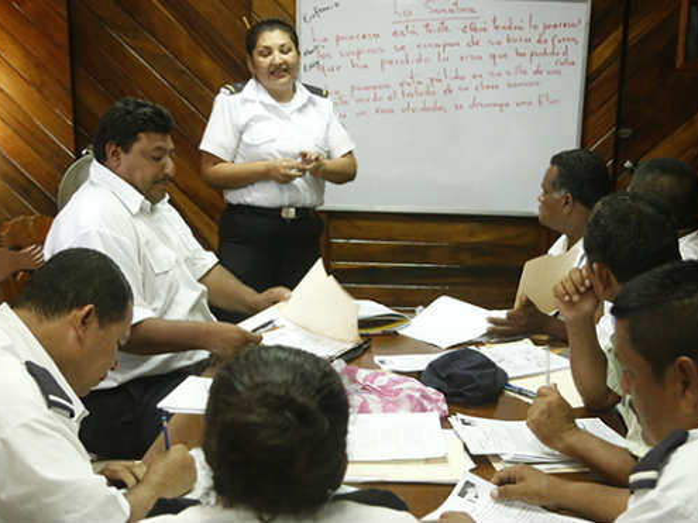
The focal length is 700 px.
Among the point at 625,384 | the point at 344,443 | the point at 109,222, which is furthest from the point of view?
the point at 109,222

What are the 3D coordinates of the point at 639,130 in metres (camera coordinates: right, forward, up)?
(1.56, 3.77, 0.70)

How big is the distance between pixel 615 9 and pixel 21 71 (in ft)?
10.1

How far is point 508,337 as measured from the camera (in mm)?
2102

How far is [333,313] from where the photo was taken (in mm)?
1971

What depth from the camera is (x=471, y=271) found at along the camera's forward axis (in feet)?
12.9

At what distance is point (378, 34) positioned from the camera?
3.65m

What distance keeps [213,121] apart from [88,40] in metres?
1.21

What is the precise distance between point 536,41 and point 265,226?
182 centimetres

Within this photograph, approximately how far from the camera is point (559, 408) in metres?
1.37

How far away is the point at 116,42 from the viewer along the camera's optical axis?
144 inches

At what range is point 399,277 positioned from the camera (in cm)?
394

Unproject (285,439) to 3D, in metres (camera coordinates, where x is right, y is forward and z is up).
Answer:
(-0.07, 0.82, -0.21)

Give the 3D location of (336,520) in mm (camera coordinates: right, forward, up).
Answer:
(-16, 861, -317)

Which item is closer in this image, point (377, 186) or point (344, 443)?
point (344, 443)

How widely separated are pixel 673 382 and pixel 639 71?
3.11 metres

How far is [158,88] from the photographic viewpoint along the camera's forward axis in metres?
3.70

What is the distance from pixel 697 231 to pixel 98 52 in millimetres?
2954

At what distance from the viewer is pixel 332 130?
9.87 feet

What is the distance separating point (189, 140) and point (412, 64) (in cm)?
125

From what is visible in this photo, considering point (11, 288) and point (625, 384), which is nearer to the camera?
point (625, 384)

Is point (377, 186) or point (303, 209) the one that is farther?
point (377, 186)

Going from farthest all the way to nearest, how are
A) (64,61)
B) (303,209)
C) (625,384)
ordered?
(64,61)
(303,209)
(625,384)
